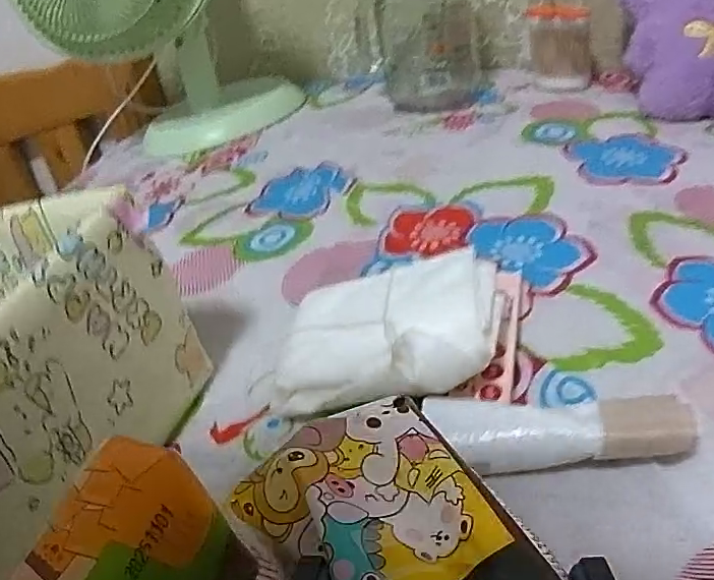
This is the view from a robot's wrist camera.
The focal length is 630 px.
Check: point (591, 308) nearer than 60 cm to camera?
yes

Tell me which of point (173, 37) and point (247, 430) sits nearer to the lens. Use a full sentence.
Checking point (173, 37) against point (247, 430), the one with less depth is point (247, 430).

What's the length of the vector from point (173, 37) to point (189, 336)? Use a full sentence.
The distance separating point (173, 37) and point (189, 336) is roughly 35.6 cm.

